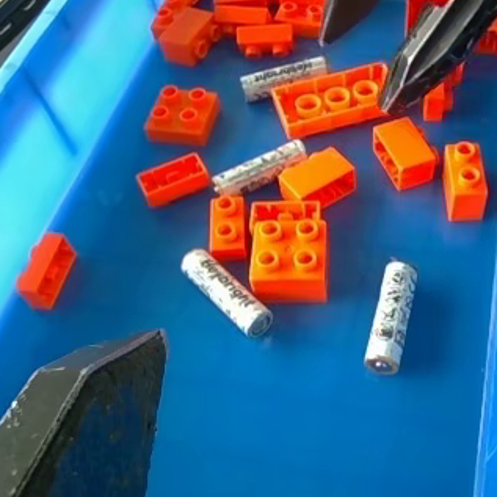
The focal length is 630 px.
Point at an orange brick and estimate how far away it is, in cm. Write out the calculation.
Location: (466, 190)
Edge pixels: (465, 141), (465, 220)
Span in pixels = 220 - 141 = 79 px
True span: about 3.4 cm
Distance = focal length * true span / span in pixels = 630 * 3.4 / 79 = 27.1 cm
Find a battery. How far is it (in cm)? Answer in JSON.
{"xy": [251, 315], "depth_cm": 24.2}
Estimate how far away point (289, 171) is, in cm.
27.6
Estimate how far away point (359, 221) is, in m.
0.28
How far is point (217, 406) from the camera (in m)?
0.23
